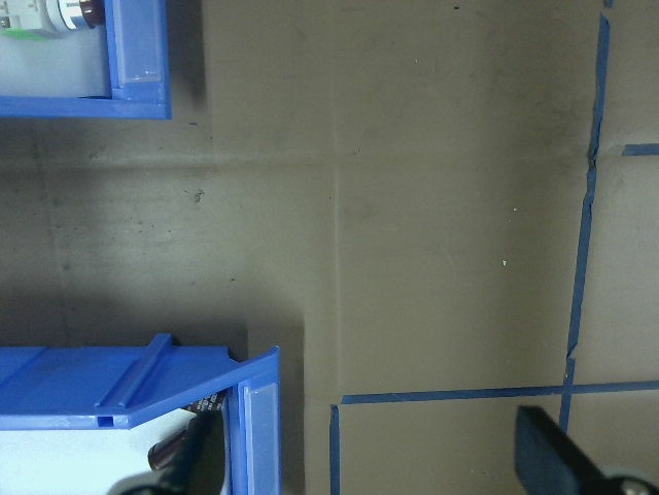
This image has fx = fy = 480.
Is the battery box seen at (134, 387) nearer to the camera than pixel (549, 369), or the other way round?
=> The closer one is the battery box seen at (134, 387).
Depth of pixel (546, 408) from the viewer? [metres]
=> 0.492 m or so.
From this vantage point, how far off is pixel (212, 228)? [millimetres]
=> Pixel (212, 228) sits about 432 mm away.
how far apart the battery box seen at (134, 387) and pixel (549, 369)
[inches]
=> ~15.3 in
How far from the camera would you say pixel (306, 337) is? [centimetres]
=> Around 46.1 cm.
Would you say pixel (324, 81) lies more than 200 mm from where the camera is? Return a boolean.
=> true
